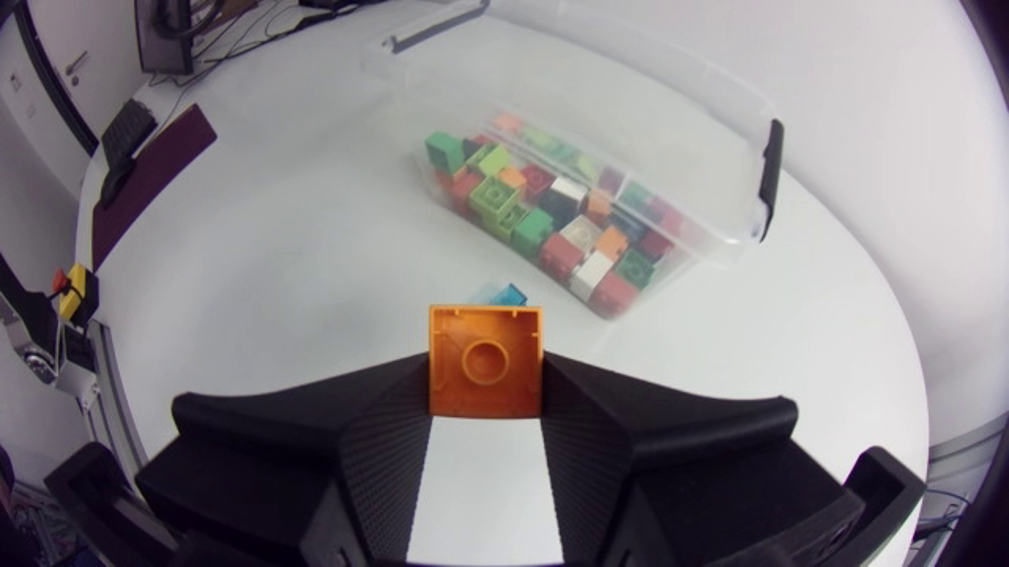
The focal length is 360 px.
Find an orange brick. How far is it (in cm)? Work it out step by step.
Pixel: (486, 361)
Edges: (486, 306), (486, 418)
Apparent span = 418 − 306 = 112 px
Real span ≈ 3.1 cm
Depth = focal length × real span ÷ apparent span = 360 × 3.1 ÷ 112 = 10.0 cm
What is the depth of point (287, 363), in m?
0.28
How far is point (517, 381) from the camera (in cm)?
9.1
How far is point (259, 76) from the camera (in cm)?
53.9
